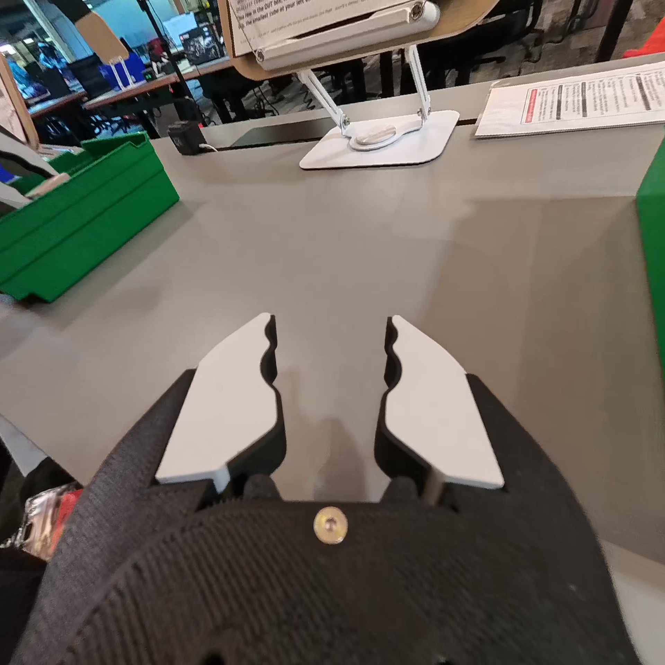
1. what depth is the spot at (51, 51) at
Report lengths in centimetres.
396.2 cm.
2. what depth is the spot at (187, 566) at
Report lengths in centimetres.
4.5 cm.
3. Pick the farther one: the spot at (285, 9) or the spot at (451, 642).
The spot at (285, 9).
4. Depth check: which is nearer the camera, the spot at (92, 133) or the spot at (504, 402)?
The spot at (504, 402).
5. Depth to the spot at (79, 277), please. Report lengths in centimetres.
40.7 cm.
